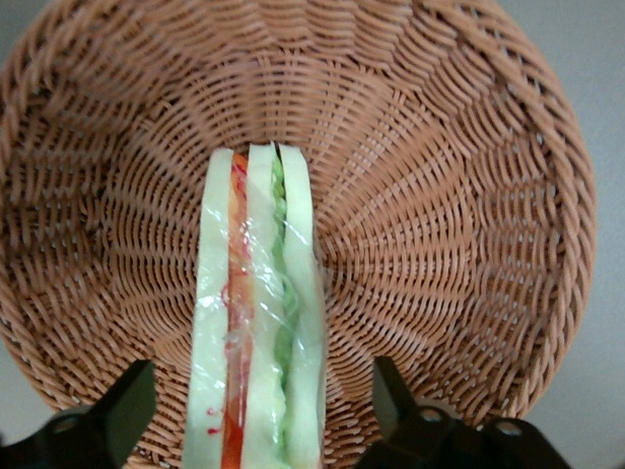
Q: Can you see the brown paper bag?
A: no
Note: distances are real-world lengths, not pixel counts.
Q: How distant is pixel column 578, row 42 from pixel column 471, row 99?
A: ~7.4cm
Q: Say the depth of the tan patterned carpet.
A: not in the image
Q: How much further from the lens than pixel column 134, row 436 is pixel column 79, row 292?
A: ~9.8cm
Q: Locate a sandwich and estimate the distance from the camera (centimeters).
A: column 255, row 332, 14.5cm
